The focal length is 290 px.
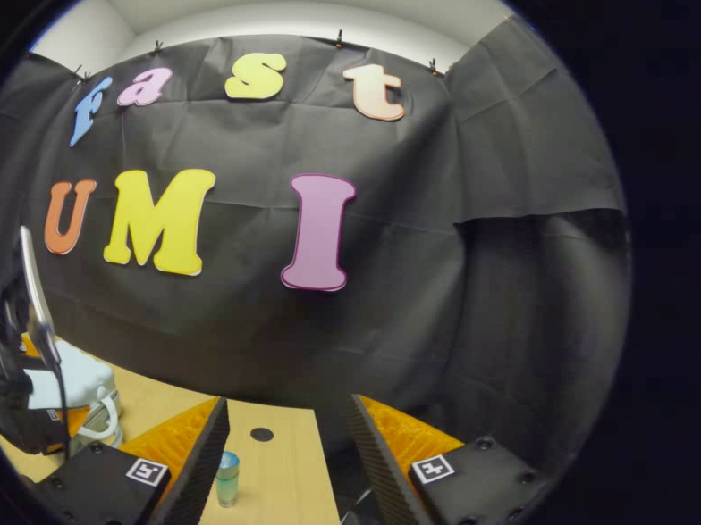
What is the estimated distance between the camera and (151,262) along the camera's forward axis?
677mm

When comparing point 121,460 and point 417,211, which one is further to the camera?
point 417,211

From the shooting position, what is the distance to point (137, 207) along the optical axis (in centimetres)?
66.5

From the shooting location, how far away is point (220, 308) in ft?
2.30

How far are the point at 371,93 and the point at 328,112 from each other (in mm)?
194

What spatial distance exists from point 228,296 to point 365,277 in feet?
1.19

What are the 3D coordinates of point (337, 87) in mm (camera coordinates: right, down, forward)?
(-1, -636, 784)

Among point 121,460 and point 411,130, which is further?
point 411,130

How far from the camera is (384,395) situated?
784mm

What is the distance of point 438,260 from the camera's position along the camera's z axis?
32.74 inches

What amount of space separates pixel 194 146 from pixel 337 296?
2.077ft

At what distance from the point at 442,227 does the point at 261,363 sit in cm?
67.9

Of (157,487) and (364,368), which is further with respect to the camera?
(364,368)

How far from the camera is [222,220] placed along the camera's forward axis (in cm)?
71.3

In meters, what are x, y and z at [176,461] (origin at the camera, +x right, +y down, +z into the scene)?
(-0.056, 0.078, 0.066)

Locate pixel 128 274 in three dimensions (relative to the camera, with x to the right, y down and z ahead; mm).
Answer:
(-625, 20, 665)

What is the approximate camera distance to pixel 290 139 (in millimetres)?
757

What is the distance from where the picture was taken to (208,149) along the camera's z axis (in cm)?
71.1

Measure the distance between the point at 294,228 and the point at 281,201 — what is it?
0.09 metres

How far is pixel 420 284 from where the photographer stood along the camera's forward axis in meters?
0.82

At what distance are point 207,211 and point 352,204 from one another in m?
0.39
